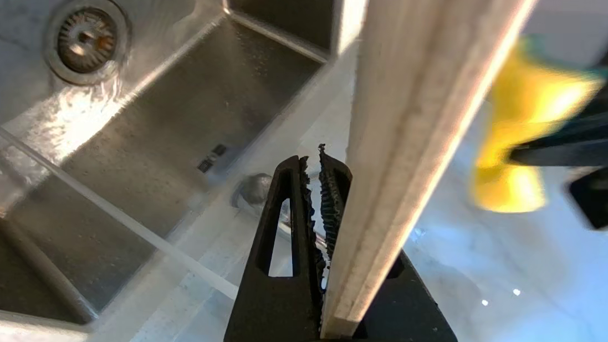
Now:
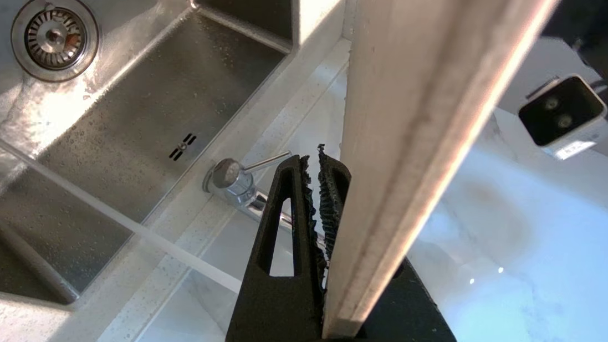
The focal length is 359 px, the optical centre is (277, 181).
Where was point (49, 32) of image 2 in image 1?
[81, 34]
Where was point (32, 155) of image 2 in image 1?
[55, 161]
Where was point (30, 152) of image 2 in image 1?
[54, 158]
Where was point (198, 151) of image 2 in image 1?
[228, 164]
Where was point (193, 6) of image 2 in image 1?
[226, 12]
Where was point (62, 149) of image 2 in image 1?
[86, 156]
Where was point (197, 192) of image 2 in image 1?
[225, 207]
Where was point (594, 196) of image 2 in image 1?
out of view
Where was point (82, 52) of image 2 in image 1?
[113, 55]
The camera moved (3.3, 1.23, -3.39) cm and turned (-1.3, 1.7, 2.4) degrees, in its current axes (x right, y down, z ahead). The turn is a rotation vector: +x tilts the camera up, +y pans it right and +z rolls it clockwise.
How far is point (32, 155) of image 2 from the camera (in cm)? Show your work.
Match in image 1: (55, 161)
Lens distortion: small
Corrected for the turn = (55, 161) rotated by (1.3, -1.7, -2.4) degrees = (39, 162)
Shift in x = 39 - 32 = 7 px, too small to triangulate
Depth by eye ≈ 51.3 cm
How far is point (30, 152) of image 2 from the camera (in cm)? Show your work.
Match in image 1: (54, 158)
Lens distortion: small
Corrected for the turn = (54, 158) rotated by (1.3, -1.7, -2.4) degrees = (38, 159)
Shift in x = 38 - 30 = 8 px, too small to triangulate
Depth by eye ≈ 51.0 cm
